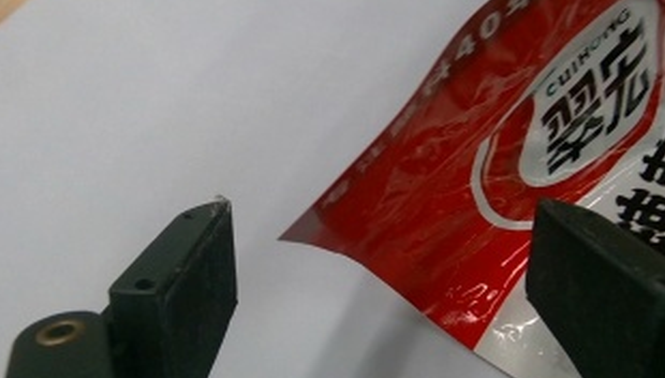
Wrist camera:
please estimate depth for the spot at (43, 93)
Options: 0.12 meters | 0.25 meters
Answer: 0.25 meters
please estimate depth for the spot at (410, 364)
Options: 0.05 meters | 0.14 meters | 0.25 meters | 0.08 meters
Answer: 0.14 meters
please estimate depth for the spot at (127, 372)
Options: 0.07 meters | 0.25 meters | 0.16 meters | 0.10 meters
Answer: 0.07 meters
